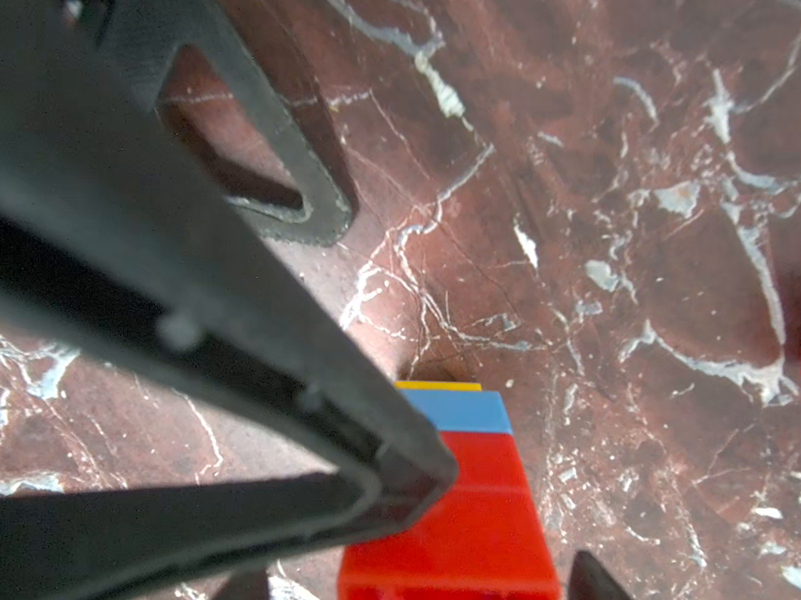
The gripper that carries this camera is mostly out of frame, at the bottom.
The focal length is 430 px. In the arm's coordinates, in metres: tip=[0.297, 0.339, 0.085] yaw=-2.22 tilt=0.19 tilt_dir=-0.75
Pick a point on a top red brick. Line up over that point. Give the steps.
Top red brick: at (445, 581)
Where the gripper would land: (421, 571)
Gap right in the picture: about 0.002 m
Gap up in the picture: about 0.023 m, ignoring height (the point only appears below the landing spot because of the viewpoint)
Picture right, in the arm's axes = (cos(yaw), sin(yaw)) = (cos(-2.22), sin(-2.22)) = (-0.605, -0.797)
Picture up, in the arm's axes = (-sin(yaw), cos(yaw)) = (0.797, -0.605)
Move = gap right * picture right + gap up * picture up = 0.002 * (-0.605, -0.797) + 0.023 * (0.797, -0.605) = (0.017, -0.016) m
Target = tip + move = (0.297, 0.339) + (0.017, -0.016) = (0.314, 0.323) m
Length of the move = sqrt(0.017^2 + (-0.016)^2) = 0.023 m
Lined up before the move (within 0.02 m)? 0.023 >= 0.02, so no
